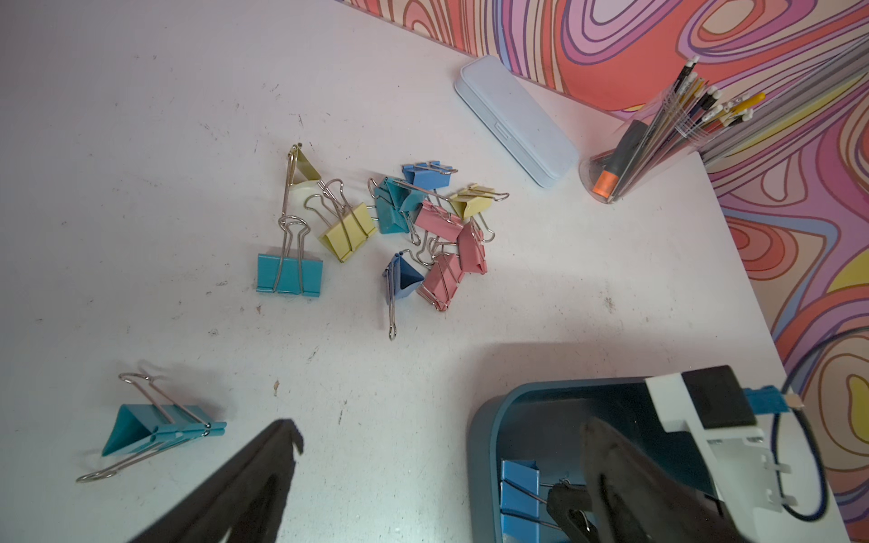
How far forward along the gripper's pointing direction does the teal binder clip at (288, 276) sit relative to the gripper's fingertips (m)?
0.169 m.
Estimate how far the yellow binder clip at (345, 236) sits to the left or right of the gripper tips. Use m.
Left: 0.086 m.
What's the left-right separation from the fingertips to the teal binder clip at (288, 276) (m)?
Left: 0.128 m.
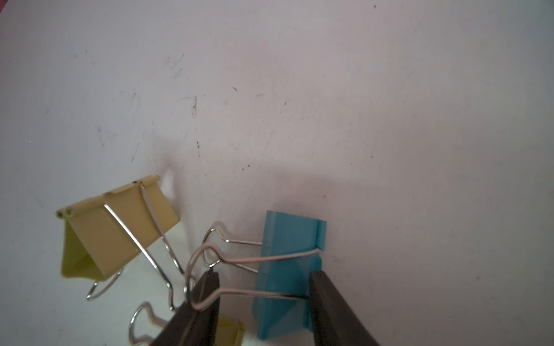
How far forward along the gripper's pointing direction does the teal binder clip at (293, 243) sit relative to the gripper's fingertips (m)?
0.009 m.
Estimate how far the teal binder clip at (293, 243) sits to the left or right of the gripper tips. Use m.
Right: 0.012 m.
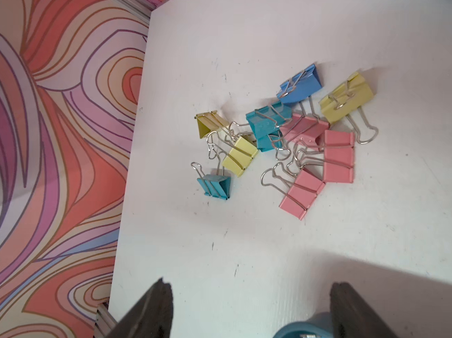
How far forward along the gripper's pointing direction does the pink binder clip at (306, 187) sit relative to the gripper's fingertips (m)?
0.171 m.
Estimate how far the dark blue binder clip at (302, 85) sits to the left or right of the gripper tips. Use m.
Right: 0.053 m.
